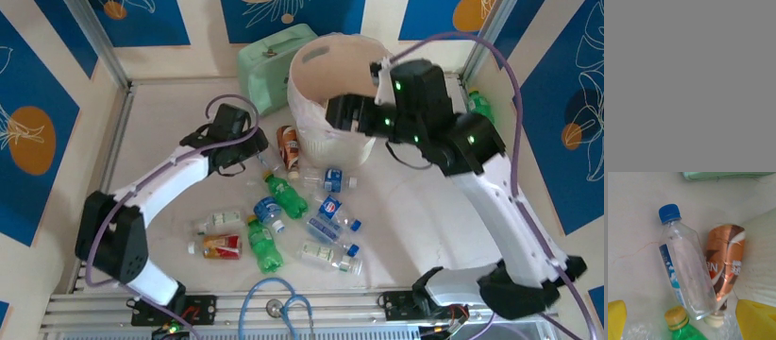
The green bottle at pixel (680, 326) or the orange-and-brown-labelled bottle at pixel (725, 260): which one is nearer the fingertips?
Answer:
The green bottle is the closer one.
